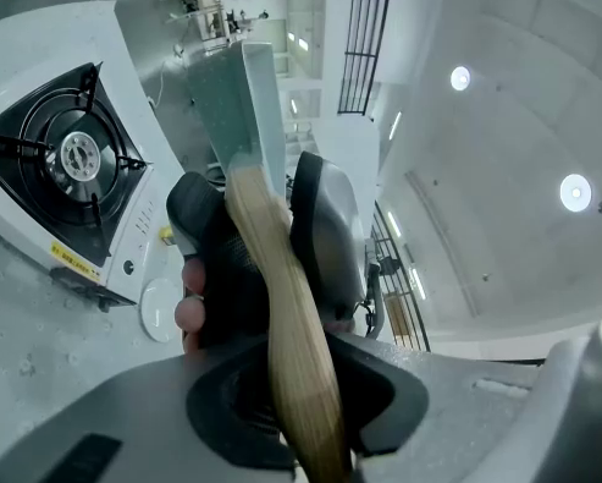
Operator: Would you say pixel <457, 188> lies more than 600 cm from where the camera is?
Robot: No.
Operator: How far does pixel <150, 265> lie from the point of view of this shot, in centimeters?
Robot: 37.9 cm.
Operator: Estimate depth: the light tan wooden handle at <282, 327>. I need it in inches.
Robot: 3.0 in.
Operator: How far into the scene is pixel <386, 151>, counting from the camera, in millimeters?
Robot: 5451 mm.
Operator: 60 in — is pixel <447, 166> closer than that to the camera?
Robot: No.
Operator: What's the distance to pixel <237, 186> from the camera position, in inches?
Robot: 3.9 in.
